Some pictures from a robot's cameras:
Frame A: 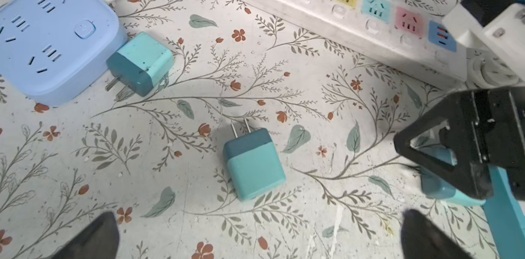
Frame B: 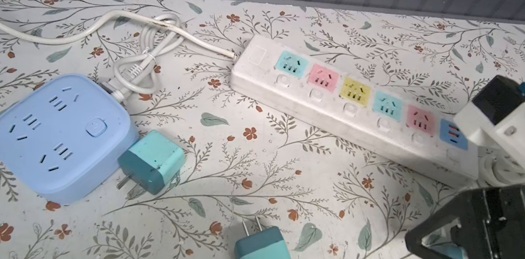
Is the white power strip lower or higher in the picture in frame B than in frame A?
lower

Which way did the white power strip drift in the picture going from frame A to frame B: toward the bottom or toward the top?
toward the bottom

